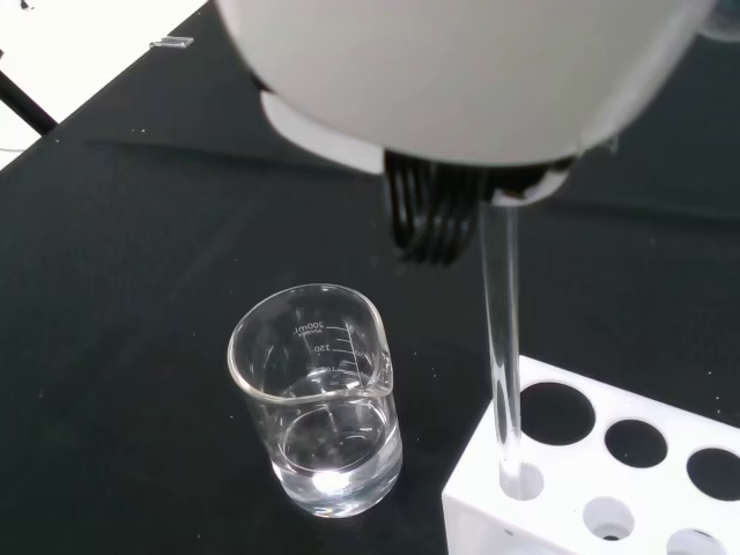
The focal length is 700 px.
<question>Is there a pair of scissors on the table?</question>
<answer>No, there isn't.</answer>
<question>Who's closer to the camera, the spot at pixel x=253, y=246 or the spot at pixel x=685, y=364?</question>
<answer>the spot at pixel x=685, y=364</answer>
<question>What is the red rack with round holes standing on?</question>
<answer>The rack is white, not red, and it stands on a black surface.</answer>
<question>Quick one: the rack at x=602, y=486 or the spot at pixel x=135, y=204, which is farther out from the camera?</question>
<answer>the spot at pixel x=135, y=204</answer>
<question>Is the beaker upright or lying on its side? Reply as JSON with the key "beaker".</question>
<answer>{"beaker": "upright"}</answer>
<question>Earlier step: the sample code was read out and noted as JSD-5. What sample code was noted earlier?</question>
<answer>The sample code noted earlier was JSD-5.</answer>
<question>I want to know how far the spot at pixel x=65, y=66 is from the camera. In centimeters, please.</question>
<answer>239.7 centimeters</answer>
